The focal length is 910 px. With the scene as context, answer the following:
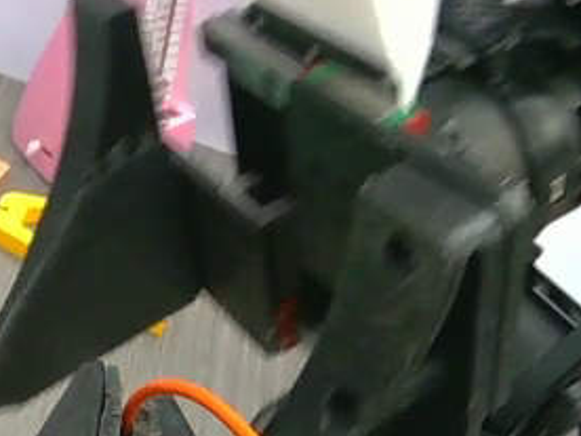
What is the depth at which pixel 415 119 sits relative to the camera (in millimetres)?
180

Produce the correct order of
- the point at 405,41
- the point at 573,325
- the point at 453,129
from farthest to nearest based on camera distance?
the point at 573,325, the point at 453,129, the point at 405,41

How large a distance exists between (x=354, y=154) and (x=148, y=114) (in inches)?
3.00

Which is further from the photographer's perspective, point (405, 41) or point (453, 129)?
point (453, 129)

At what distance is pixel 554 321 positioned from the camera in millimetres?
467

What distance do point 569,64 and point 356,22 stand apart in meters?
0.068

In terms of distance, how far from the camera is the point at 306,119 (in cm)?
19.4

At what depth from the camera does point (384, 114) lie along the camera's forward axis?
179 mm

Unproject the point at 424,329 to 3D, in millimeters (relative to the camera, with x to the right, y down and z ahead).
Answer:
(22, 19, 157)

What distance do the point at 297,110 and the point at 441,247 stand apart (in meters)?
0.057

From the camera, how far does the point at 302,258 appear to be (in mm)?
220

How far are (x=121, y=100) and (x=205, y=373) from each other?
338 mm

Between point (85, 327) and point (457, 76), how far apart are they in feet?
0.399

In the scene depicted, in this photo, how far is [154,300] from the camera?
27.0cm

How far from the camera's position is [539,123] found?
0.725 ft

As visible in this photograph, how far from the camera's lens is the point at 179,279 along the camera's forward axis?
0.274 meters

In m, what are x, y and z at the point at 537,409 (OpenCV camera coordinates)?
(0.119, 0.094, 0.462)

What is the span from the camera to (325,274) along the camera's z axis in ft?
0.707

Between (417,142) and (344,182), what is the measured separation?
26mm

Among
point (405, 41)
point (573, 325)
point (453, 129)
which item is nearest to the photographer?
point (405, 41)

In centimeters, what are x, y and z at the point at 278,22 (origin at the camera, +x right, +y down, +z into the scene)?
(-0.3, -4.3, 20.9)
